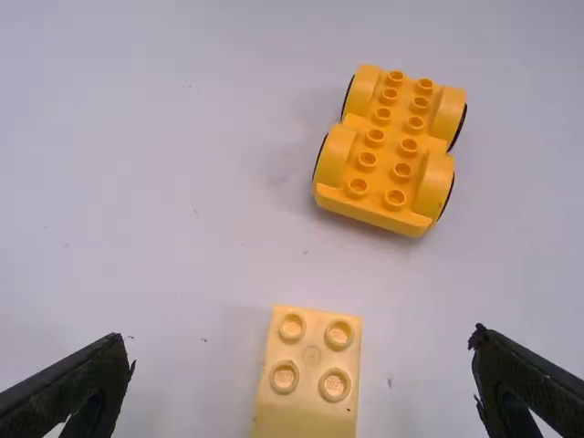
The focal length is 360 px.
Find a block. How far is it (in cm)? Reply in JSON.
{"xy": [308, 388], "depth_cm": 11.0}
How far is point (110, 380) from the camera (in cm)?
8.6
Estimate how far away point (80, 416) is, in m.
0.081
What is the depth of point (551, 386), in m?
0.066
